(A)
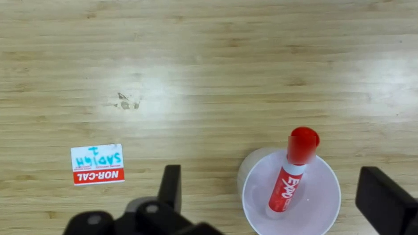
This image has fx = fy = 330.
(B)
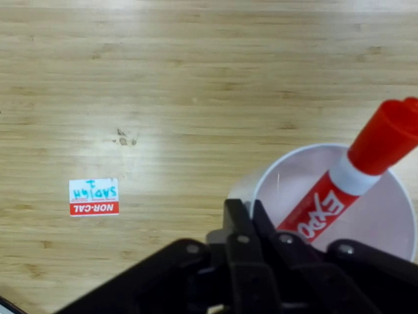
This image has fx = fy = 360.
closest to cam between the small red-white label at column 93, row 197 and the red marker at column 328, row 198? red marker
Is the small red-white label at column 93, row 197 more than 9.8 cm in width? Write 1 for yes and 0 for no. 0
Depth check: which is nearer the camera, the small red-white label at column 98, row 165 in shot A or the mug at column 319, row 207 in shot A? mug
